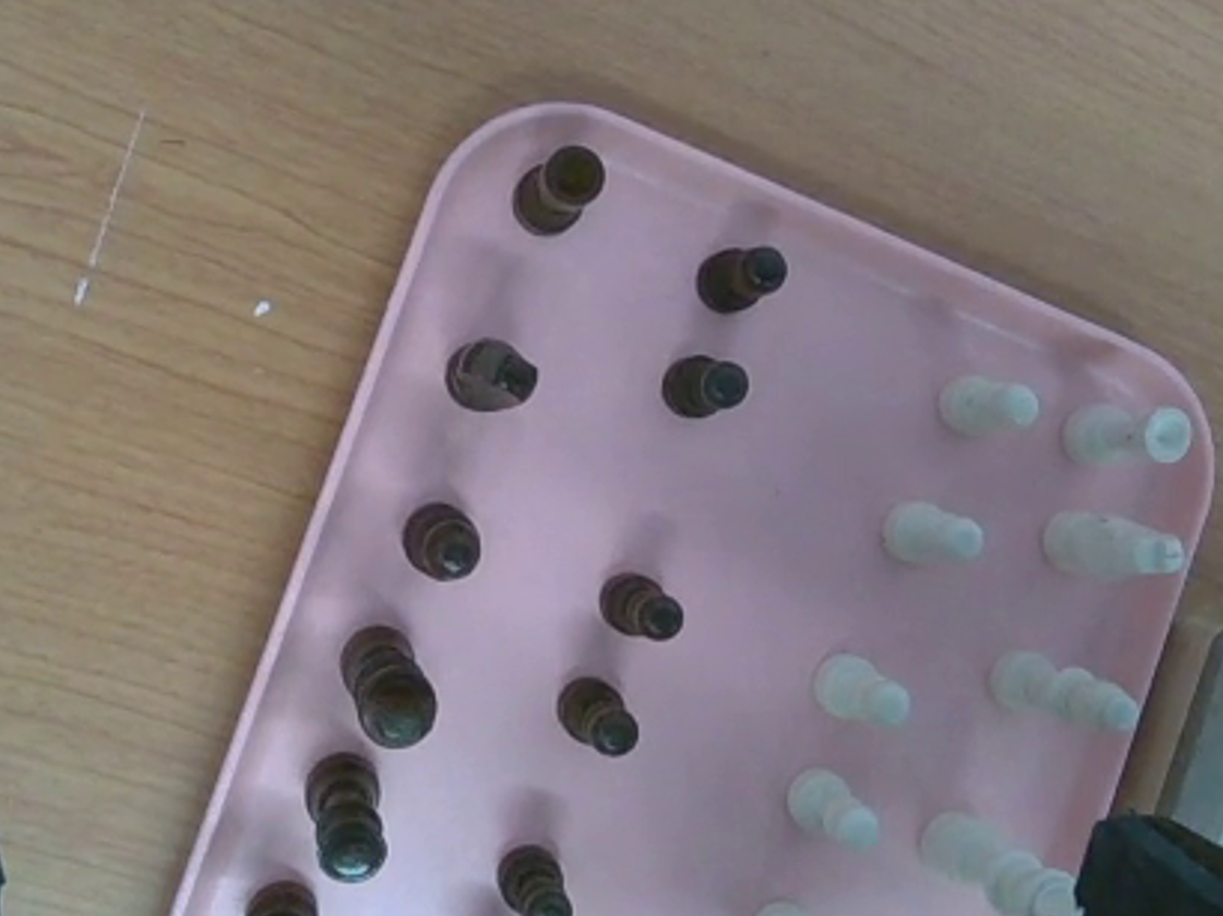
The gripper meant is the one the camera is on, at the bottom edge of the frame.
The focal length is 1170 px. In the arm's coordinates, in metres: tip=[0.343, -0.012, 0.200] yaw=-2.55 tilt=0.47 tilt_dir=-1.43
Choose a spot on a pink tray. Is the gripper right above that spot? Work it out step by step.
Pink tray: pixel (753, 505)
Spot straight below the gripper: (369, 604)
Gap right in the picture ≈ 0.096 m
Gap up in the picture ≈ 0.023 m
Picture right, in the arm's axes = (cos(yaw), sin(yaw)) = (cos(-2.55), sin(-2.55)) = (-0.830, -0.558)
Picture up, in the arm's axes = (-sin(yaw), cos(yaw)) = (0.558, -0.830)
Move = gap right × picture right + gap up × picture up = 0.096 × (-0.830, -0.558) + 0.023 × (0.558, -0.830) = (-0.067, -0.073) m
Goal = tip + move = (0.343, -0.012) + (-0.067, -0.073) = (0.276, -0.085) m
Length of the move = √((-0.067)² + (-0.073)²) = 0.099 m
Lined up (within 0.02 m)? 0.099 ≥ 0.02, so no
